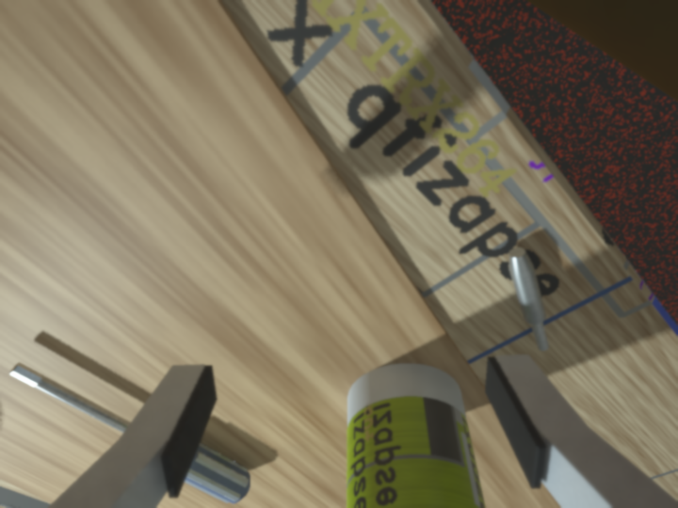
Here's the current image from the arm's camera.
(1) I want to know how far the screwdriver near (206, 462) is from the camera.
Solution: The z-distance from the camera to the screwdriver near (206, 462) is 214 millimeters.
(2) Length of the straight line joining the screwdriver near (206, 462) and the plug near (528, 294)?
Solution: The distance from the screwdriver near (206, 462) to the plug near (528, 294) is 159 millimeters.
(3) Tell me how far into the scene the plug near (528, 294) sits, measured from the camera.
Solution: As far as I can tell, the plug near (528, 294) is 153 millimeters from the camera.
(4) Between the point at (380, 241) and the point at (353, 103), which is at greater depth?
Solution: Comparing the point at (380, 241) with the point at (353, 103), the object at greater depth is the point at (380, 241).
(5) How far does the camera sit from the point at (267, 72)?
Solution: The z-distance from the camera to the point at (267, 72) is 116 millimeters.
